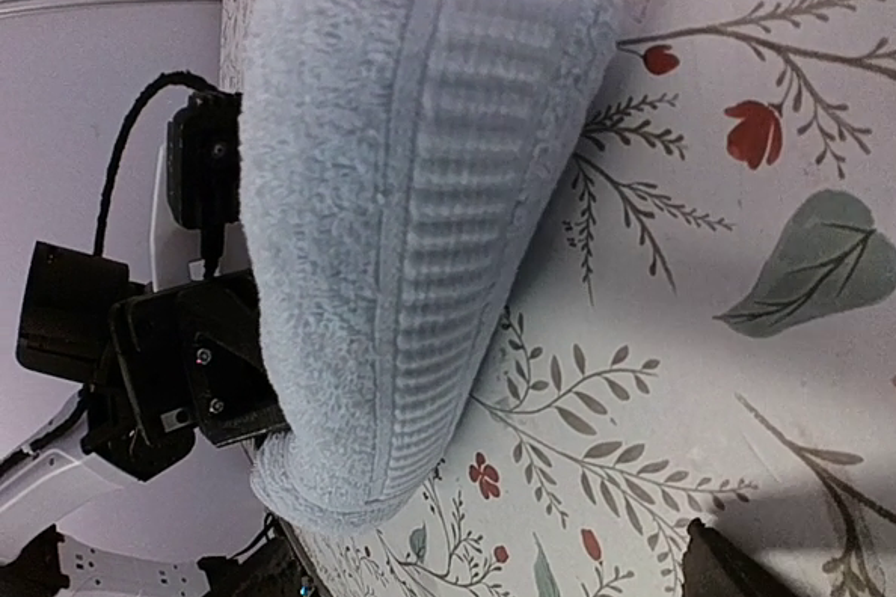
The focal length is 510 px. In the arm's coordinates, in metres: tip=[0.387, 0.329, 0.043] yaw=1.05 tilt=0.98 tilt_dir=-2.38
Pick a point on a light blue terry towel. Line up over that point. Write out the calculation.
Light blue terry towel: pixel (414, 116)
Spot straight below the gripper: (617, 501)
Gap right in the image ≈ -0.007 m
Gap up in the image ≈ 0.084 m
Image right, in the arm's axes = (cos(yaw), sin(yaw)) = (cos(1.05), sin(1.05)) = (0.498, 0.867)
Image up, in the arm's axes = (-sin(yaw), cos(yaw)) = (-0.867, 0.498)
Move = gap right · image right + gap up · image up = -0.007 · (0.498, 0.867) + 0.084 · (-0.867, 0.498) = (-0.076, 0.036) m
Target = tip + move = (0.387, 0.329) + (-0.076, 0.036) = (0.311, 0.365) m
Length of the move = √((-0.076)² + 0.036²) = 0.084 m
Lined up before moving (within 0.02 m)? 0.084 ≥ 0.02, so no
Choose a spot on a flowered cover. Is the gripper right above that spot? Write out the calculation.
Flowered cover: pixel (729, 344)
Spot straight below the gripper: (617, 501)
Gap right in the image ≈ 0.024 m
Gap up in the image ≈ 0.045 m
Image right, in the arm's axes = (cos(yaw), sin(yaw)) = (cos(1.05), sin(1.05)) = (0.498, 0.867)
Image up, in the arm's axes = (-sin(yaw), cos(yaw)) = (-0.867, 0.498)
Move = gap right · image right + gap up · image up = 0.024 · (0.498, 0.867) + 0.045 · (-0.867, 0.498) = (-0.027, 0.043) m
Target = tip + move = (0.387, 0.329) + (-0.027, 0.043) = (0.360, 0.372) m
Length of the move = √((-0.027)² + 0.043²) = 0.051 m
Lined up (within 0.02 m)? 0.051 ≥ 0.02, so no
